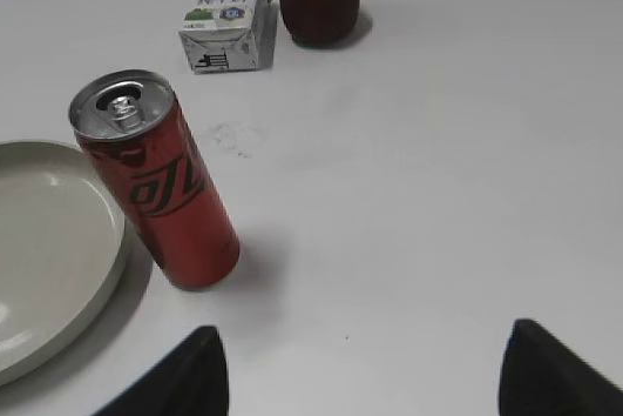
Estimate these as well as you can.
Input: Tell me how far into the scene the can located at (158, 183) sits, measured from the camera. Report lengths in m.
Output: About 0.312 meters
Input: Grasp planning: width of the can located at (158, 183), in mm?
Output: About 52 millimeters
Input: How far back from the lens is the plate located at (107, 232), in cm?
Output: About 41.4 centimeters
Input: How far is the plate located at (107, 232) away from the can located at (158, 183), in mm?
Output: About 128 millimeters
